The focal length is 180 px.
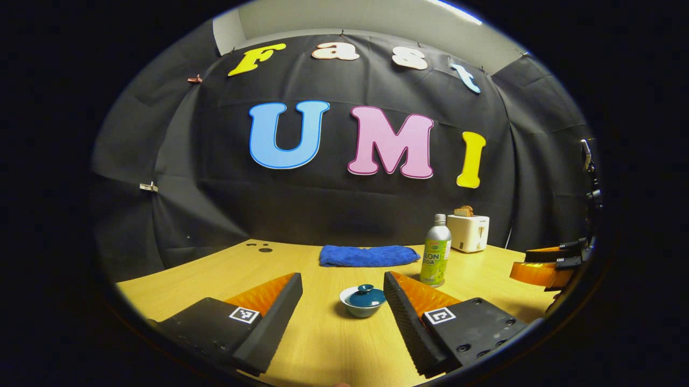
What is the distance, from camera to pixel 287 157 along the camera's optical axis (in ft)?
1.997

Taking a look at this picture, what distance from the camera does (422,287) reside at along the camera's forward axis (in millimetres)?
101

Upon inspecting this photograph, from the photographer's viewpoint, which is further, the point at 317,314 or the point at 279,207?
the point at 279,207

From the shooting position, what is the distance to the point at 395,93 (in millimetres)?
618

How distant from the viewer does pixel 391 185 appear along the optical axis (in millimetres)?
668

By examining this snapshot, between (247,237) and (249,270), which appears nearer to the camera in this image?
(249,270)

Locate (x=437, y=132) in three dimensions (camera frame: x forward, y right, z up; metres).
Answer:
(0.644, 0.425, 0.326)

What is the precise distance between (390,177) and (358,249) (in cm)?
34.4

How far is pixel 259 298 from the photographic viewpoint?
85 millimetres

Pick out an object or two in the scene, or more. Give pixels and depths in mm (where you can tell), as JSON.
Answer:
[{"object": "folded blue towel", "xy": [368, 255], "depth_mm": 542}, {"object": "dark teal lid", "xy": [367, 295], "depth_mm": 224}, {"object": "table", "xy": [323, 344]}]

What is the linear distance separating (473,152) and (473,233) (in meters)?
0.455

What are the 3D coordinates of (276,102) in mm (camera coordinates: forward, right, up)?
(577, -283, 445)

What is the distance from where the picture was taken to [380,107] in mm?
623

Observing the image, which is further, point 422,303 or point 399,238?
point 399,238

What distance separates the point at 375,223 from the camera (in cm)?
68.4

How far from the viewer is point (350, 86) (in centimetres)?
60.2

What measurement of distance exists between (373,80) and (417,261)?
2.851ft

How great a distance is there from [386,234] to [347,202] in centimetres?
22.9
